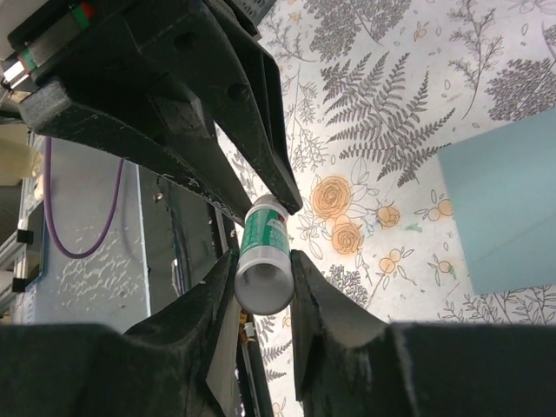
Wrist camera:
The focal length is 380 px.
[request] Depth-wise, how much farther is the spot at 297,66 than the spot at 306,359?
a) 0.32 m
b) 0.17 m
c) 1.11 m
d) 0.59 m
[reply] a)
[request] Say the depth of the spot at 120,34.
a) 0.19 m
b) 0.51 m
c) 0.31 m
d) 0.12 m
[reply] d)
[request] Seen from the camera, which is farther off, the spot at 517,239 or the spot at 289,349?
a) the spot at 289,349
b) the spot at 517,239
[reply] a)
[request] What's nearer the camera in this picture, the spot at 76,367 or the spot at 4,253?
a) the spot at 4,253
b) the spot at 76,367
[reply] b)
[request] how far away is the spot at 76,367 from the spot at 4,253
a) 0.94 m
b) 0.43 m
c) 0.20 m
[reply] a)
